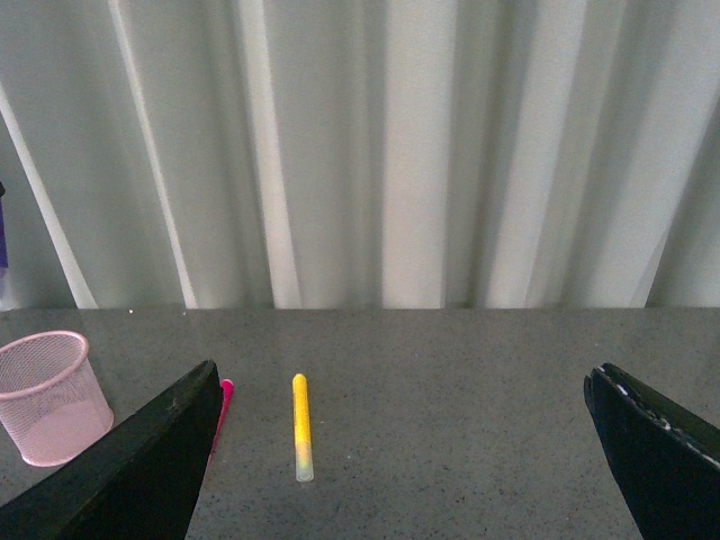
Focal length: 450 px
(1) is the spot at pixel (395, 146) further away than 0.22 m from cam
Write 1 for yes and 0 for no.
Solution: 1
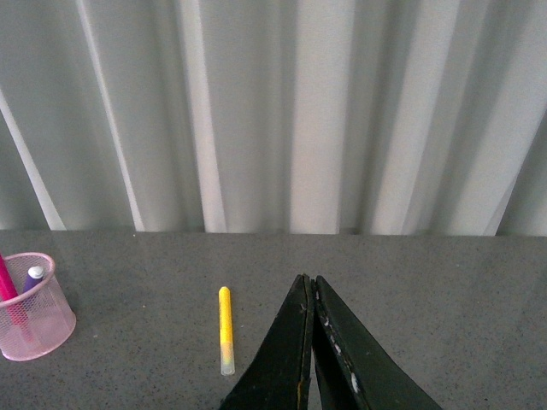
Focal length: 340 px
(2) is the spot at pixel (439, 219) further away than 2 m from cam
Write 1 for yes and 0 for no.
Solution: 0
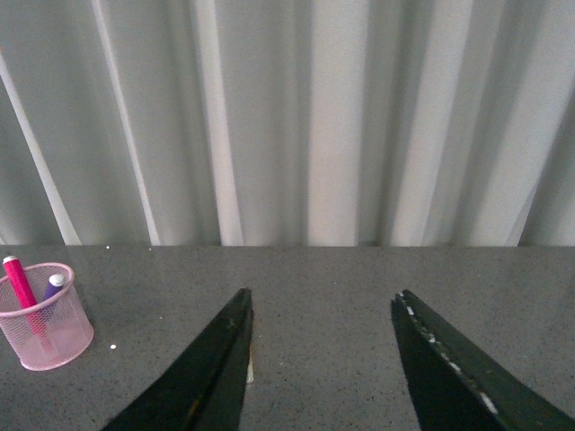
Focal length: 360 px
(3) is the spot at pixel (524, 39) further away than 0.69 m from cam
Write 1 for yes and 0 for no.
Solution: 0
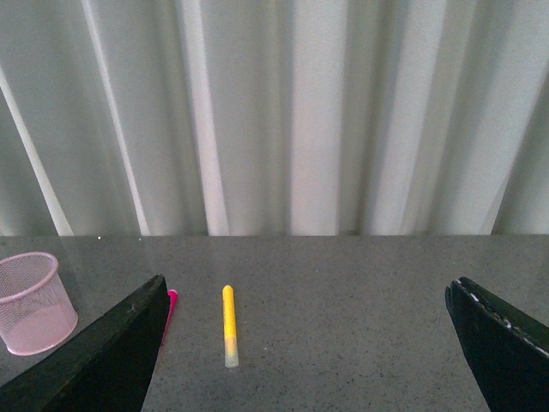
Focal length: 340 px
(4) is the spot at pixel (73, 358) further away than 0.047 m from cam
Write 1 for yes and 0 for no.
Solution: 1
